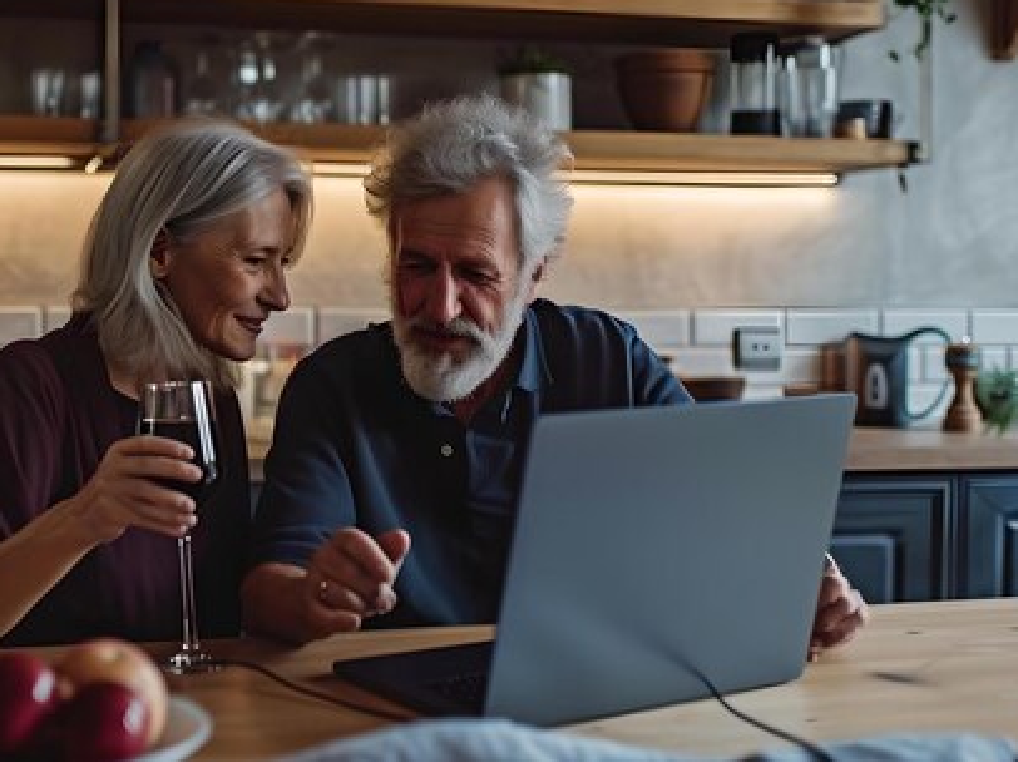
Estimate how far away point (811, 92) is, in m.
3.910
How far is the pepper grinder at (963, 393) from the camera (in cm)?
393.0
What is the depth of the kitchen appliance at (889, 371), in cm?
404.7
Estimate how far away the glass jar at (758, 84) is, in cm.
386.3
